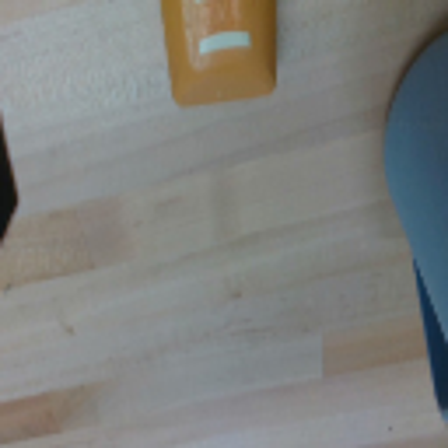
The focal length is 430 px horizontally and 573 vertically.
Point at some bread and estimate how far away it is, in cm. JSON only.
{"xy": [222, 50], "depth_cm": 16.1}
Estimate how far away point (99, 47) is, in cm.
18.9
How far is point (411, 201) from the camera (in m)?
0.187
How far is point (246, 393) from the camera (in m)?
0.304
